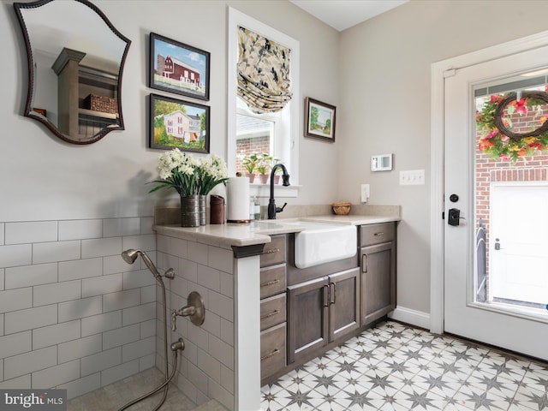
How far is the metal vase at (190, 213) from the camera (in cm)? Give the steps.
Edges: (189, 195), (190, 227)
Real span ≈ 18.1 cm
Apparent span = √((190 - 189)² + (227 - 195)²) = 32 px
Focal length ≈ 330 px
Depth = focal length · real span / apparent span = 330 · 18.1 / 32 = 186.7 cm
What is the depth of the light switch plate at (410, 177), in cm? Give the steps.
Edges: (399, 177), (425, 177)
Real span ≈ 22.3 cm
Apparent span = 425 - 399 = 26 px
Depth = focal length · real span / apparent span = 330 · 22.3 / 26 = 283.0 cm
